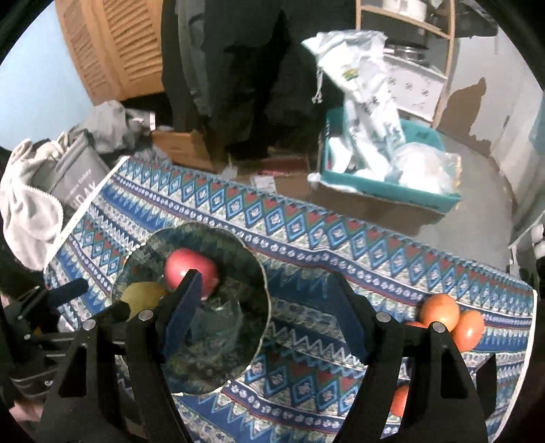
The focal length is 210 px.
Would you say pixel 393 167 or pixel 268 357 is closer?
pixel 268 357

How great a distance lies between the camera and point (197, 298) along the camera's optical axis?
0.335 feet

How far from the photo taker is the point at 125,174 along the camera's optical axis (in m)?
0.445

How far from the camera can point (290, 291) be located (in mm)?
268

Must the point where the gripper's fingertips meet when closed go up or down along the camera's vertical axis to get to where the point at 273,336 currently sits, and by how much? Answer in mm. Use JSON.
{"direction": "down", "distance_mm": 110}

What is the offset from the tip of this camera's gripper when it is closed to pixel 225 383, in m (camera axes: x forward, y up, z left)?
(0.044, -0.138, 0.042)

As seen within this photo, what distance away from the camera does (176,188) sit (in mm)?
389

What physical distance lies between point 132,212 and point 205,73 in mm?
361

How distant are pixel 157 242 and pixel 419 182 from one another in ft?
1.817

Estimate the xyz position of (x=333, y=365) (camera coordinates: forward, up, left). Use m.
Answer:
(0.201, -0.177, -0.085)

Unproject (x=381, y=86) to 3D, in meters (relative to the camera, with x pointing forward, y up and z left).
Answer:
(0.382, 0.334, -0.294)

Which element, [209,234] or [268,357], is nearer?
[268,357]

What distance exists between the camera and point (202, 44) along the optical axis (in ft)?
1.109

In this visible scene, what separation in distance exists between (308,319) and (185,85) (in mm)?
606

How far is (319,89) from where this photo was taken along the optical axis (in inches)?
13.93

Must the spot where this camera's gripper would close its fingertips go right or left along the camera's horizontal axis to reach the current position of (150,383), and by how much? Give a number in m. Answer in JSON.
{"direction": "left", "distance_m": 0.034}

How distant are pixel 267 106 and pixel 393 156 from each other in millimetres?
355

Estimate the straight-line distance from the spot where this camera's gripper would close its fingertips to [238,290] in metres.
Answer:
0.164

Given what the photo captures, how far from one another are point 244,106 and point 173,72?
0.241 meters

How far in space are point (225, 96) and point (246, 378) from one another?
1.756 feet

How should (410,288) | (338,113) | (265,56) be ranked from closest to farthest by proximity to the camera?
(410,288) < (265,56) < (338,113)

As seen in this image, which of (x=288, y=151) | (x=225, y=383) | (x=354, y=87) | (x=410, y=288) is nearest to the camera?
(x=225, y=383)

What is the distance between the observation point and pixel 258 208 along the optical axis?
0.340m

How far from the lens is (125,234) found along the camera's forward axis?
1.201ft

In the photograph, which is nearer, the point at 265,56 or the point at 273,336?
the point at 273,336

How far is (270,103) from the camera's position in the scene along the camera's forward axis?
51.3 cm

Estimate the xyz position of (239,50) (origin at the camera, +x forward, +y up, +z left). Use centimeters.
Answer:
(32.7, 35.1, 5.0)
